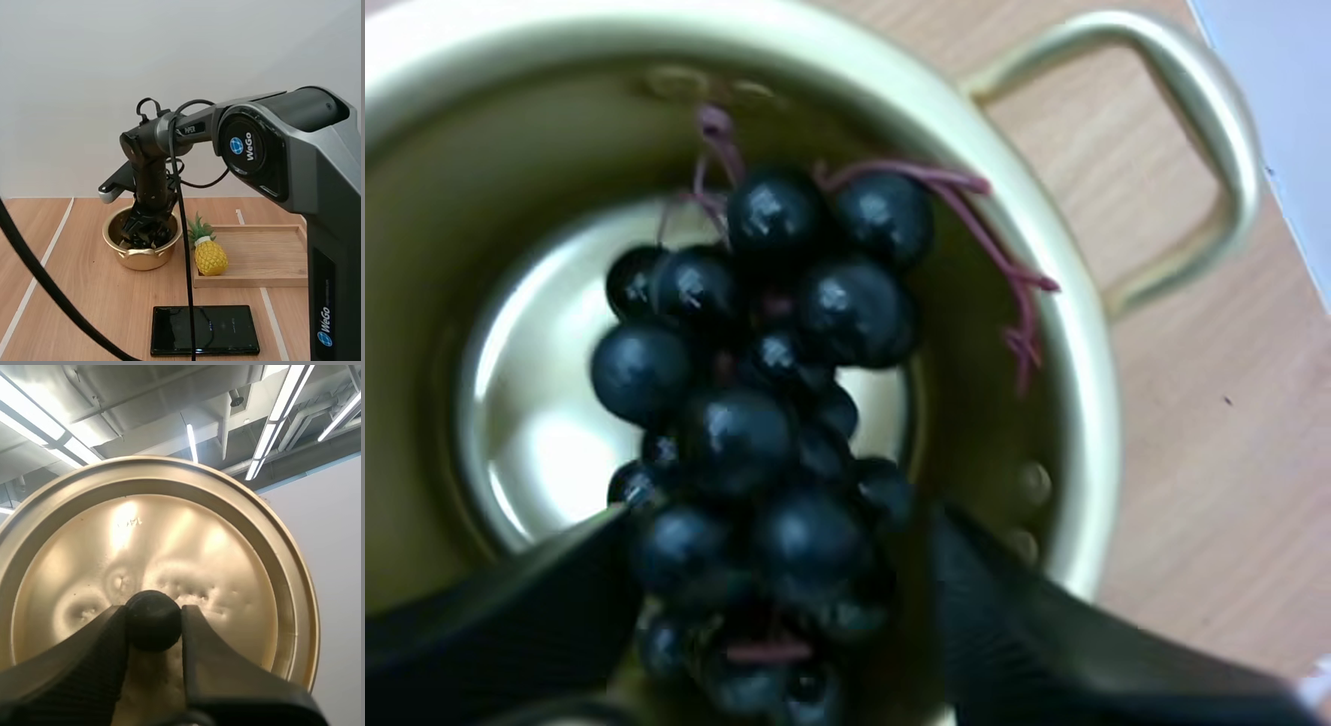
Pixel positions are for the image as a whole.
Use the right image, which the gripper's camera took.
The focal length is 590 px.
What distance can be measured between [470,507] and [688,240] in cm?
9.2

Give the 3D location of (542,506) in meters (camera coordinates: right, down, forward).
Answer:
(-0.085, 0.038, 0.160)

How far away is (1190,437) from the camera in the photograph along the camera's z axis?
0.207 meters

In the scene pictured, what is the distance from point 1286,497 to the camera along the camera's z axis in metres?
0.219

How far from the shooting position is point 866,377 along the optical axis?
0.175 m

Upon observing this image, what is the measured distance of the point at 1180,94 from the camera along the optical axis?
3.61 inches

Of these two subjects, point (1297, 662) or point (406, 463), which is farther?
point (1297, 662)

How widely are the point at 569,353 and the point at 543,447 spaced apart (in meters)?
0.027

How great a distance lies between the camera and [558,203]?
142 millimetres

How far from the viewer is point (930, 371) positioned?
0.553 ft

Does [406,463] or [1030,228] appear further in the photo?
[406,463]

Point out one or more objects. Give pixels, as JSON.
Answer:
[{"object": "grapes", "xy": [760, 410]}]

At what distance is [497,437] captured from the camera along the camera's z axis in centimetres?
15.5

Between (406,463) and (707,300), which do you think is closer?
(707,300)

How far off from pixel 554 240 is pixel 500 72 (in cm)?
6.7

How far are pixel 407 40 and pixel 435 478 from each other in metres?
0.105

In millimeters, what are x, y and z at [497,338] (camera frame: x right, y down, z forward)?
(-93, -8, 152)

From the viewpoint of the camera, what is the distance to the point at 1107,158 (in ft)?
0.618
